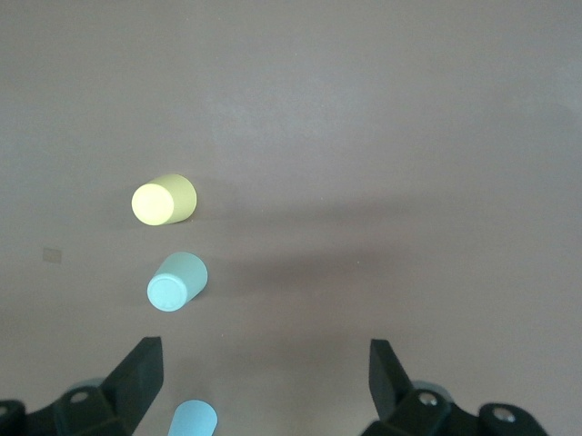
Depth reading at the point at (37, 323) in millimetres? No need to be exact. Write numbers in words.

five hundred eighty-three millimetres

What distance is the point at (280, 176) from the camera at in millimetres? No need to be exact. Write numbers in words.

five hundred forty-two millimetres

Report the depth value at the point at (466, 129). In millimetres, please. No need to be exact. Write numbers in words.

five hundred thirty millimetres

How far apart, point to point, are the point at (28, 379) and the point at (280, 176) in millimetres? No need to be exact. Write numbers in words.

five hundred fifty-five millimetres

What is the distance between the point at (37, 323) and the point at (549, 310), measured point to point in millimetres? No need to be exact. Write numbers in words.

eight hundred fifty-four millimetres

What is the distance between the camera and the point at (28, 379) in millimetres? No need to be exact. Write numbers in words.

five hundred ninety-nine millimetres

